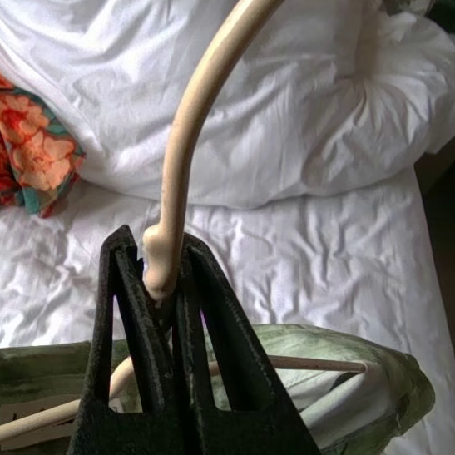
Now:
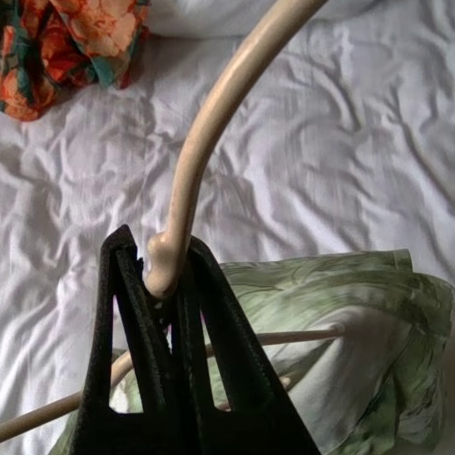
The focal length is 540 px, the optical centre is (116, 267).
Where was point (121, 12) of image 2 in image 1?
[59, 155]
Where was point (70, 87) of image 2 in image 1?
out of view
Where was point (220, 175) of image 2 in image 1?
hidden
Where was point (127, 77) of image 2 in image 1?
[51, 209]
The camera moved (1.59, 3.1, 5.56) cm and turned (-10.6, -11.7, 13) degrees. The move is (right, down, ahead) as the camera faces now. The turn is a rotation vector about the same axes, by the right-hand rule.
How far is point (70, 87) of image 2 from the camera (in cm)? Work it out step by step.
Match in image 1: out of view, so can't triangulate
Depth by eye ≈ 76.7 cm
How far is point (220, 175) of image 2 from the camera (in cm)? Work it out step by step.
Match in image 1: hidden, so can't triangulate
Depth by eye ≈ 67.5 cm
